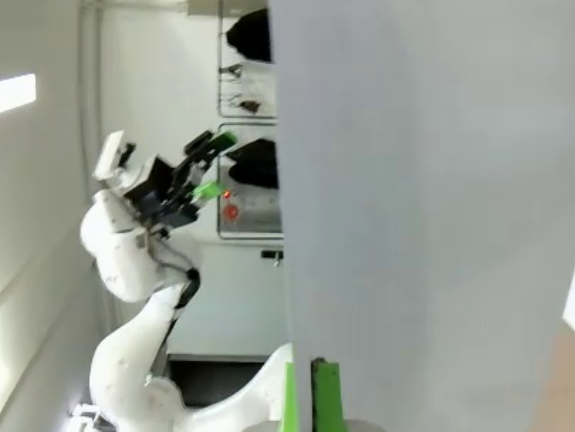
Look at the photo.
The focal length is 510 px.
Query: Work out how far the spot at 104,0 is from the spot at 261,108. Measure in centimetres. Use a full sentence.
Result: Taking depth into account, the spot at 104,0 and the spot at 261,108 are 167.5 centimetres apart.
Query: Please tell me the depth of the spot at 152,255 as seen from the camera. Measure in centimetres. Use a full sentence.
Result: The spot at 152,255 has a depth from the camera of 76.3 centimetres.
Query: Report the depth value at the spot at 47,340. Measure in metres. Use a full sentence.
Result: The spot at 47,340 has a depth from the camera of 3.106 metres.
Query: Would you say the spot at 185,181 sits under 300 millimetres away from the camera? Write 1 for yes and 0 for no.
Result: 0
